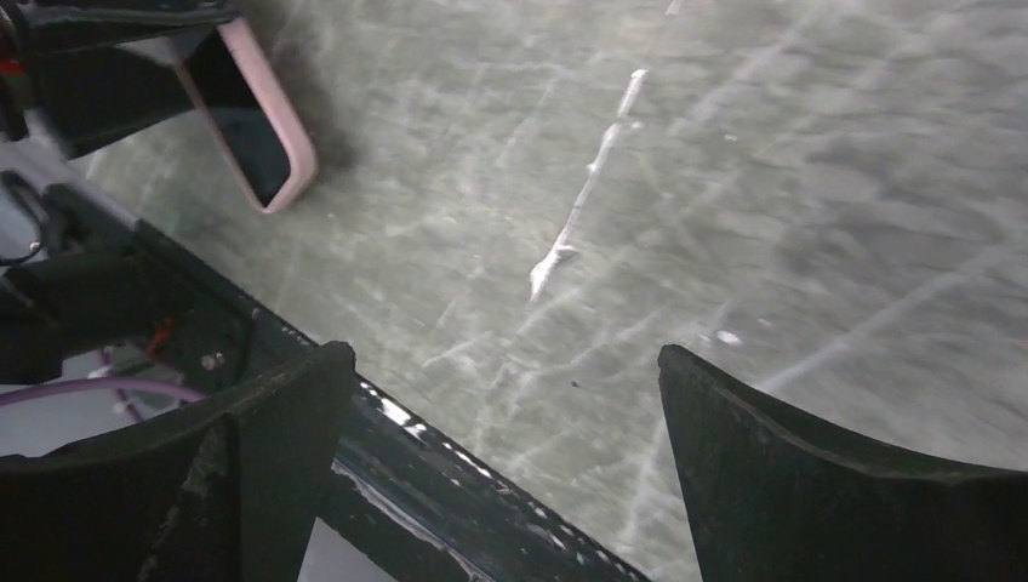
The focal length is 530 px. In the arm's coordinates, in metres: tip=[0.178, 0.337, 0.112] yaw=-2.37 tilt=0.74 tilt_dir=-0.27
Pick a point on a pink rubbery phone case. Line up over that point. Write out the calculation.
Pink rubbery phone case: at (236, 35)
Going straight down, the gripper lands at: (605, 279)
Offset right in the image ≈ -0.167 m
Offset up in the image ≈ 0.109 m
Image right, in the arm's axes = (cos(yaw), sin(yaw)) = (cos(-2.37), sin(-2.37)) = (-0.717, -0.697)
Image up, in the arm's axes = (-sin(yaw), cos(yaw)) = (0.697, -0.717)
Move = offset right * image right + offset up * image up = -0.167 * (-0.717, -0.697) + 0.109 * (0.697, -0.717) = (0.196, 0.038) m
Goal = tip + move = (0.178, 0.337) + (0.196, 0.038) = (0.374, 0.375) m
Distance to move = sqrt(0.196^2 + 0.038^2) = 0.200 m
Lined up before the move (within 0.02 m)? 0.200 >= 0.02, so no
